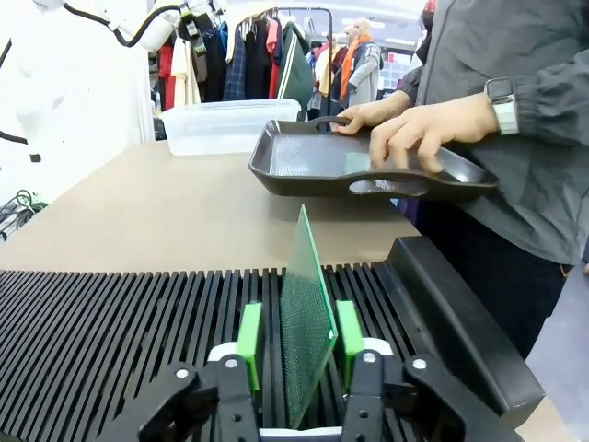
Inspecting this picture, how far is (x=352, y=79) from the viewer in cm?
295.1

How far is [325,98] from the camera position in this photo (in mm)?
3451

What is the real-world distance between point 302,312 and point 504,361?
119 mm

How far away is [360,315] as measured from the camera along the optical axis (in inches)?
9.08

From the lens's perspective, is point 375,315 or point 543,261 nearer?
point 375,315

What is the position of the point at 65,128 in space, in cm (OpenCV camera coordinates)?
(-69.2, -30.1, 80.1)

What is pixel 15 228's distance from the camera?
0.672 meters

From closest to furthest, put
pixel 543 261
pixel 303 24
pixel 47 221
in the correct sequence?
pixel 543 261 < pixel 47 221 < pixel 303 24

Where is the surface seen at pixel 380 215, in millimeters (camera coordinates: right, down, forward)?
(113, -18, 431)

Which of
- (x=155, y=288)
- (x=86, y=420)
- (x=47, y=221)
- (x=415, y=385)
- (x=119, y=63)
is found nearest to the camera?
(x=415, y=385)

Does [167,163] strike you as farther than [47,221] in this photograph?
Yes

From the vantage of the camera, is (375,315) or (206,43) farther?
(206,43)

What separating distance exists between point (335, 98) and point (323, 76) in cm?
38.0

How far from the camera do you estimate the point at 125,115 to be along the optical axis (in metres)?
1.730

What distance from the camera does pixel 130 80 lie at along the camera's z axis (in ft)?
5.650

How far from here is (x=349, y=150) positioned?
21.90 inches

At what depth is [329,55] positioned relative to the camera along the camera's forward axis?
347.5 cm

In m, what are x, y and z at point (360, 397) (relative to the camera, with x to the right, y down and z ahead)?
(0.020, 0.052, 0.092)

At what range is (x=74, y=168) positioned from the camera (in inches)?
33.89

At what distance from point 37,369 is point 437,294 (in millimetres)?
278

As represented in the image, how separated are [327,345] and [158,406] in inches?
2.54

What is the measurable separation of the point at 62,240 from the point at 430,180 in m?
0.460

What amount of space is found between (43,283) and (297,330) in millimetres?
249
